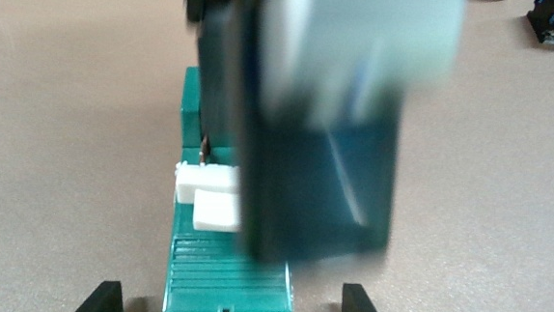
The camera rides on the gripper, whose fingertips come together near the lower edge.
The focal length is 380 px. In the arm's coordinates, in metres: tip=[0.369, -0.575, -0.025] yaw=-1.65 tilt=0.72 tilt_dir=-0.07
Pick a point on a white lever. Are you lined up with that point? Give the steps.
White lever: at (208, 198)
Going straight down, the gripper lands at: (231, 306)
Error right in the picture: about -0.005 m
Error up in the picture: about 0.020 m
Picture right, in the arm's axes = (cos(yaw), sin(yaw)) = (cos(-1.65), sin(-1.65)) = (-0.079, -0.997)
Picture up, in the arm's axes = (-sin(yaw), cos(yaw)) = (0.997, -0.079)
Move = error right * picture right + error up * picture up = -0.005 * (-0.079, -0.997) + 0.020 * (0.997, -0.079) = (0.020, 0.003) m
Goal = tip + move = (0.369, -0.575) + (0.020, 0.003) = (0.389, -0.572) m
Distance to move = sqrt(0.020^2 + 0.003^2) = 0.02022 m
Lined up (within 0.02 m)? 0.02022 >= 0.02, so no
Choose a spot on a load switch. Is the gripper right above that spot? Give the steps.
Load switch: at (228, 262)
Going straight down, the gripper lands at: (231, 306)
Error right in the picture: about 0.002 m
Error up in the picture: about 0.002 m
Picture right, in the arm's axes = (cos(yaw), sin(yaw)) = (cos(-1.65), sin(-1.65)) = (-0.079, -0.997)
Picture up, in the arm's axes = (-sin(yaw), cos(yaw)) = (0.997, -0.079)
Move = error right * picture right + error up * picture up = 0.002 * (-0.079, -0.997) + 0.002 * (0.997, -0.079) = (0.002, -0.002) m
Goal = tip + move = (0.369, -0.575) + (0.002, -0.002) = (0.371, -0.577) m
Distance to move = sqrt(0.002^2 + (-0.002)^2) = 0.003 m
Lined up (within 0.02 m)? 0.003 < 0.02, so yes
